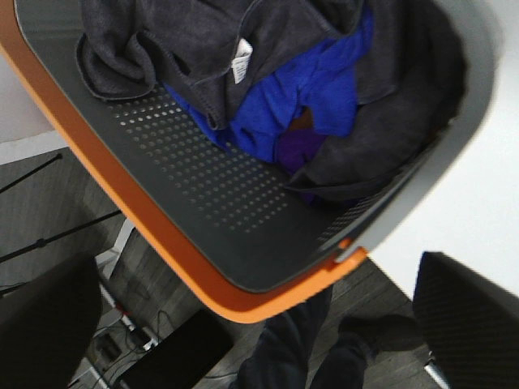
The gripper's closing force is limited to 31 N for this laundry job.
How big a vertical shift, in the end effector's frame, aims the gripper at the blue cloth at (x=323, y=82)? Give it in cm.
2.7 cm up

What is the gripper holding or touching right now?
It doesn't appear to be holding anything; its two dark fingers are apart with nothing gripped between them.

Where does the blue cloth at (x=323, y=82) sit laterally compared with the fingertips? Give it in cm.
5.9 cm right

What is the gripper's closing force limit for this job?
31 N

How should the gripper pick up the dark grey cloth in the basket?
Pinch a loose fold of it and lift slowly so that it doesn't drag the other cloths out.

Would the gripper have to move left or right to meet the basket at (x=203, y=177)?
left

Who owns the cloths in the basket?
I can't tell from the photo who owns them.

